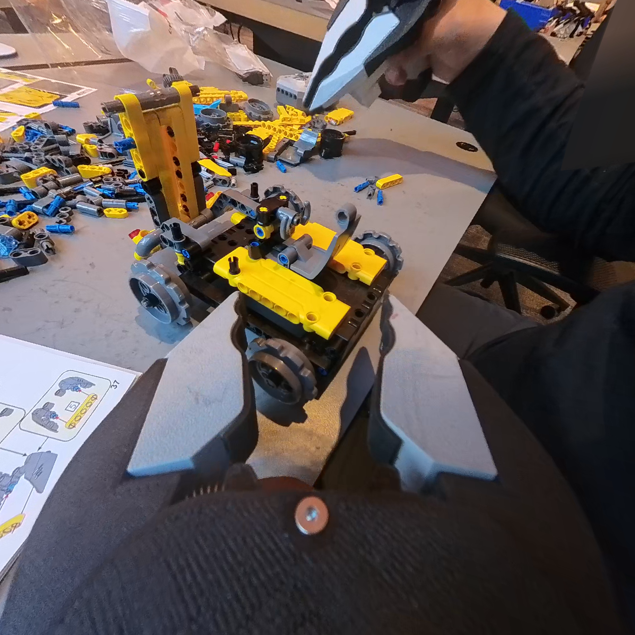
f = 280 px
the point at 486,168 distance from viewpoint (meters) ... 0.39
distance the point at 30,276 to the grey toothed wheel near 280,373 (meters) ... 0.18
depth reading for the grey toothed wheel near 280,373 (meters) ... 0.12
